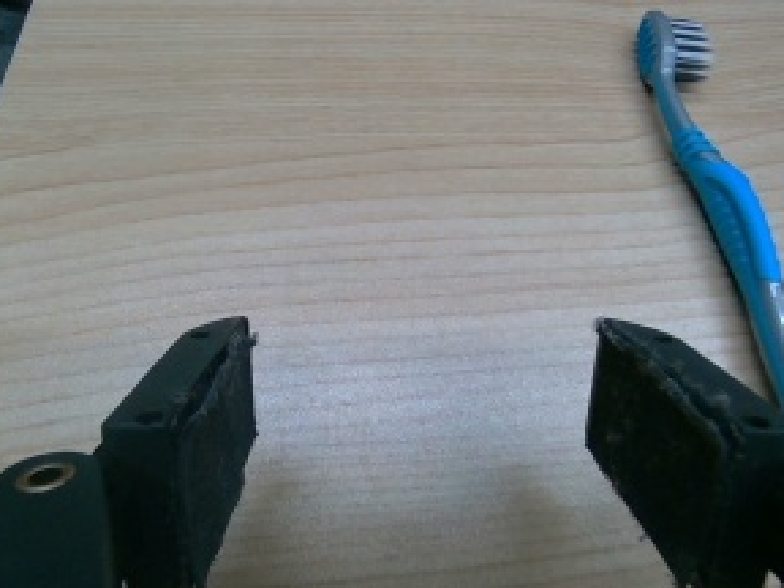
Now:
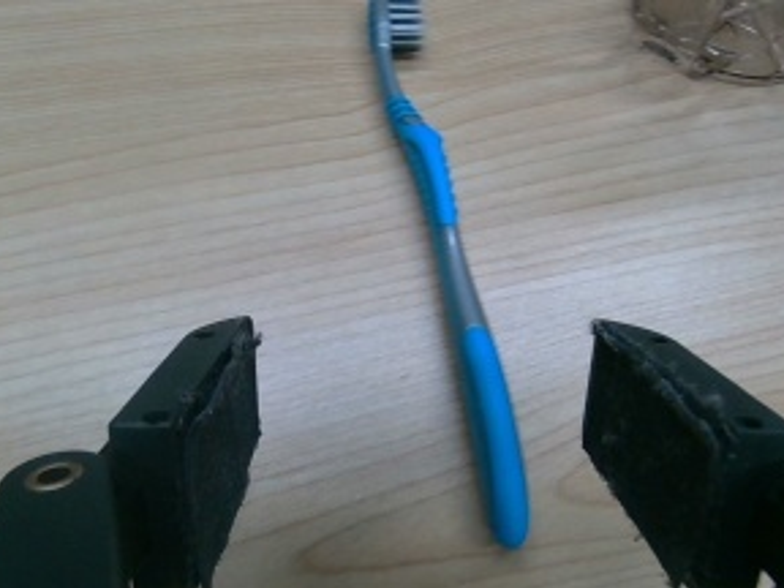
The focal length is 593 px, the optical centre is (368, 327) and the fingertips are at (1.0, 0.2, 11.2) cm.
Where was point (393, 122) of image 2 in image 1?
[682, 156]
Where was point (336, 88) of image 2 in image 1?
[603, 113]
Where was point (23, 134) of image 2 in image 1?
[270, 124]
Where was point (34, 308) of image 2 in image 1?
[285, 313]
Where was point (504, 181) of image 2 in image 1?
out of view
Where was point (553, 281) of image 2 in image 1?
out of view
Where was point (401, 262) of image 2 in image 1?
[699, 317]
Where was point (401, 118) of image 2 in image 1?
[696, 153]
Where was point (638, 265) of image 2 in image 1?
out of view
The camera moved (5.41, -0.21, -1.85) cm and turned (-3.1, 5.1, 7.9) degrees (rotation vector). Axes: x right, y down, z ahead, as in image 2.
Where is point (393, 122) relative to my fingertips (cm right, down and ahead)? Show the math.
Match in image 1: (682, 156)
Lens distortion: small
With the camera's turn undone = (682, 156) rotated by (3.1, -5.1, -7.9) degrees = (595, 91)
Shift in x = 595 - 393 = 202 px
Pixels from centre = 595 - 368 = 227 px
Depth = (focal length · move right - pixels from centre · move ahead) / shift = (593 · 5.41 - 227 · (-1.85)) / 202 = (3208.13 - (-419.95)) / 202 = 3628.08 / 202 = 18.0 cm
Right of the camera = (x - centre x) · depth / focal length = (393 - 368) · 18.0 / 593 = 0.8 cm
Down from the camera = (y - centre y) · depth / focal length = (122 - 327) · 18.0 / 593 = -6.2 cm
Offset = (right, down, depth) - fingertips = (0.8, -6.2, 18.0) - (1.0, 0.2, 11.2) = (-0.2, -6.4, 6.8) cm
Between the fingers? no
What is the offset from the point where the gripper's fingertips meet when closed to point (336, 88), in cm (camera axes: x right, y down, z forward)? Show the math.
Match in image 1: (603, 113)
Lens distortion: small
With the camera's turn undone = (603, 113) rotated by (3.1, -5.1, -7.9) degrees = (515, 56)
Shift in x = 515 - 336 = 179 px
Pixels from centre = 515 - 368 = 147 px
Depth = (focal length · move right - pixels from centre · move ahead) / shift = (593 · 5.41 - 147 · (-1.85)) / 179 = (3208.13 - (-271.95)) / 179 = 3480.08 / 179 = 19.4 cm
Right of the camera = (x - centre x) · depth / focal length = (336 - 368) · 19.4 / 593 = -1.0 cm
Down from the camera = (y - centre y) · depth / focal length = (88 - 327) · 19.4 / 593 = -7.8 cm
Offset = (right, down, depth) - fingertips = (-1.0, -7.8, 19.4) - (1.0, 0.2, 11.2) = (-2.0, -8.0, 8.2) cm
Between the fingers? no
